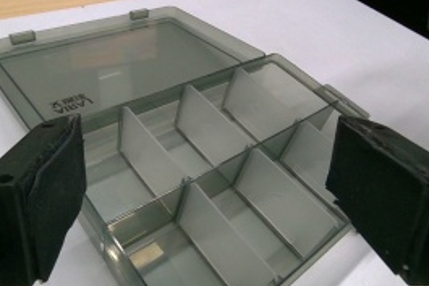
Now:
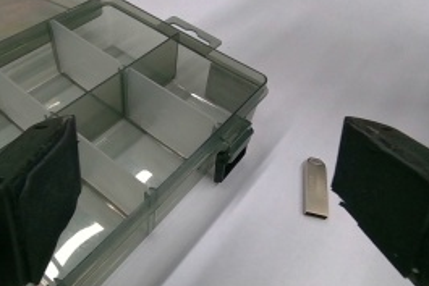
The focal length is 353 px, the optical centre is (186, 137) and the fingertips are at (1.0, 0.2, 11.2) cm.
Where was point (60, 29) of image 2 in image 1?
[245, 77]
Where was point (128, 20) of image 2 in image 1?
[290, 79]
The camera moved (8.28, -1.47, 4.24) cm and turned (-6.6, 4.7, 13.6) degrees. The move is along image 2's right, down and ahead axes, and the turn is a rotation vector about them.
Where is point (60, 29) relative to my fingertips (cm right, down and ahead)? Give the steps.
In image 1: (245, 77)
Lens distortion: small
With the camera's turn undone = (245, 77) rotated by (6.6, -4.7, -13.6) degrees = (196, 26)
Disparity in x = 196 − 60 = 136 px
Pixels from centre = 196 − 186 = 10 px
Depth = (focal length × move right − pixels from centre × move ahead) ÷ disparity = (353 × 8.28 − 10 × 4.24) ÷ 136 = (2922.84 − 42.4) ÷ 136 = 2880.44 ÷ 136 = 21.2 cm
Right of the camera = (x − centre x) × depth ÷ focal length = (60 − 186) × 21.2 ÷ 353 = -7.6 cm
Down from the camera = (y − centre y) × depth ÷ focal length = (29 − 137) × 21.2 ÷ 353 = -6.5 cm
Offset = (right, down, depth) − fingertips = (-7.6, -6.5, 21.2) − (1.0, 0.2, 11.2) = (-8.6, -6.7, 10.0) cm
Is that point where the fingertips would close? no
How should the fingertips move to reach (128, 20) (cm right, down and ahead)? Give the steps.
In image 1: (290, 79)
Lens distortion: small
With the camera's turn undone = (290, 79) rotated by (6.6, -4.7, -13.6) degrees = (241, 18)
Disparity in x = 241 − 128 = 113 px
Pixels from centre = 241 − 186 = 55 px
Depth = (focal length × move right − pixels from centre × move ahead) ÷ disparity = (353 × 8.28 − 55 × 4.24) ÷ 113 = (2922.84 − 233.2) ÷ 113 = 2689.64 ÷ 113 = 23.8 cm
Right of the camera = (x − centre x) × depth ÷ focal length = (128 − 186) × 23.8 ÷ 353 = -3.9 cm
Down from the camera = (y − centre y) × depth ÷ focal length = (20 − 137) × 23.8 ÷ 353 = -7.9 cm
Offset = (right, down, depth) − fingertips = (-3.9, -7.9, 23.8) − (1.0, 0.2, 11.2) = (-4.9, -8.1, 12.6) cm
Is that point where the fingertips would close? no
